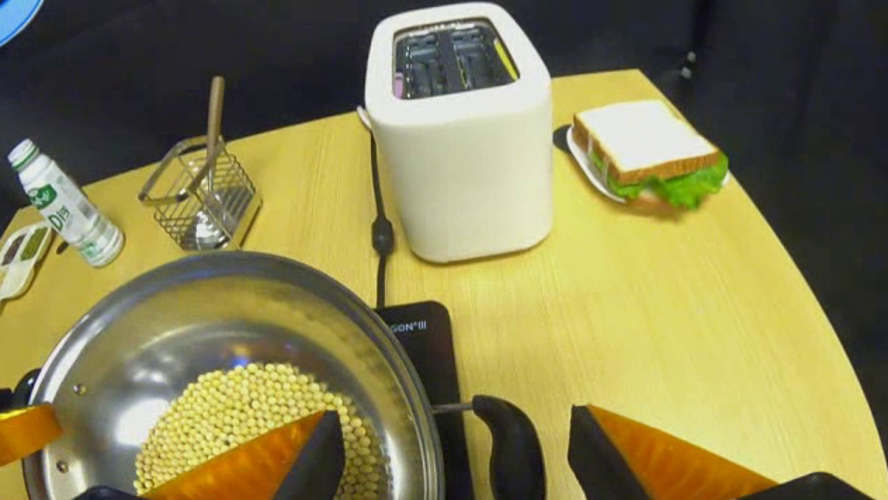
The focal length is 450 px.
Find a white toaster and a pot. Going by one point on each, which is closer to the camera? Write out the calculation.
White toaster: at (457, 75), depth ≈ 30.0 cm
Pot: at (219, 309), depth ≈ 25.0 cm
Depths: 25.0 < 30.0
Closer: pot
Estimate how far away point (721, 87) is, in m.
0.74
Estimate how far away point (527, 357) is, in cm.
31.2
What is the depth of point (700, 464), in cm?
9.0
